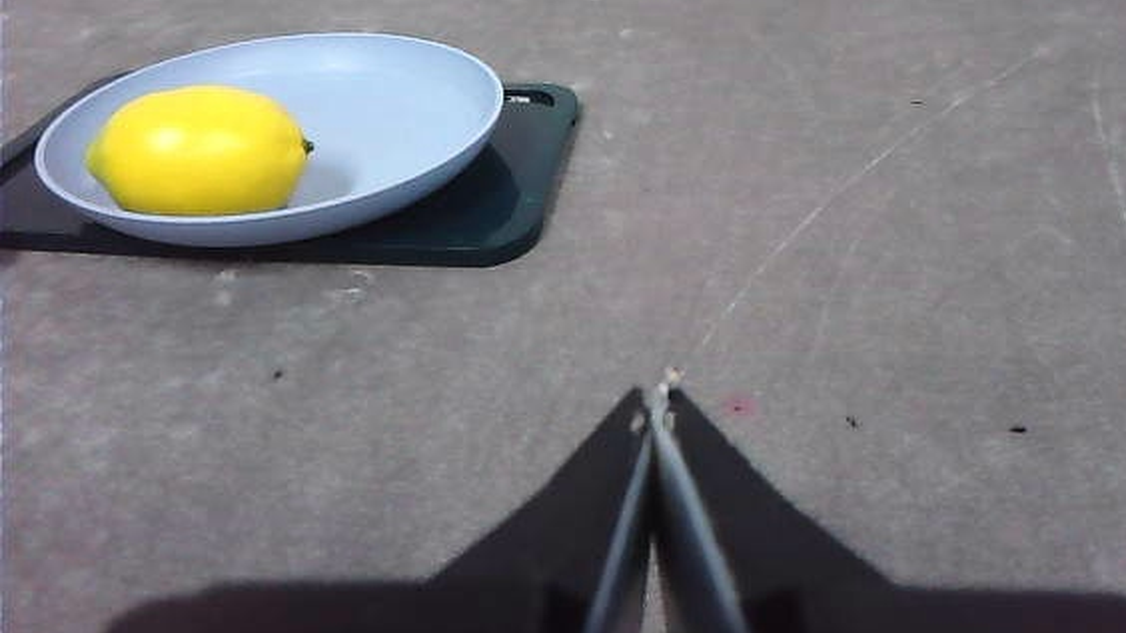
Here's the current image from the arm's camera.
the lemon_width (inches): 2.0
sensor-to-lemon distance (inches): 13.3
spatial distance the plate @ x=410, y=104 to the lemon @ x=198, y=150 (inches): 5.3
